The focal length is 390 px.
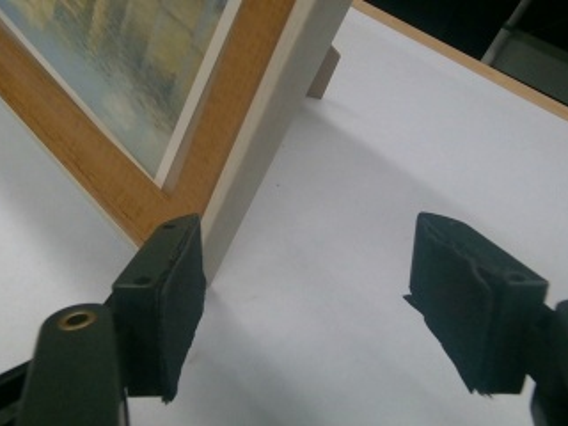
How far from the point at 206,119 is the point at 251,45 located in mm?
30

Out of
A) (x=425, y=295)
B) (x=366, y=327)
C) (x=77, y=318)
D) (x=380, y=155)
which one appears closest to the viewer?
(x=77, y=318)

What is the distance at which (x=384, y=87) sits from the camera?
320mm

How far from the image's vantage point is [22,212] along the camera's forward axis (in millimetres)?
166

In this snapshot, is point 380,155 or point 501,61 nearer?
point 380,155

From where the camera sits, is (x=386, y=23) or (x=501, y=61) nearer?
(x=386, y=23)

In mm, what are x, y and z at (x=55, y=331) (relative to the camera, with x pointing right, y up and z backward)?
(-37, -19, -61)

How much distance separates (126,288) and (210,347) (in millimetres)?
91

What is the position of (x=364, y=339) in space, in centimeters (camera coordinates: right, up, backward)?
(3.5, -5.5, -16.8)

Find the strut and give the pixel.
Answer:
(323, 75)

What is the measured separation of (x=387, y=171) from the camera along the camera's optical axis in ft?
0.814

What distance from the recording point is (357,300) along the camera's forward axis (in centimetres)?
18.0

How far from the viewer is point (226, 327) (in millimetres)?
156

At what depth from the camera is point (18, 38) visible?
187 millimetres

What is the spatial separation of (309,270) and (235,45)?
4.12 inches

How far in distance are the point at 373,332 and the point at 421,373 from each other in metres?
0.025

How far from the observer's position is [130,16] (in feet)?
0.507

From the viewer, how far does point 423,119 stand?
301 millimetres
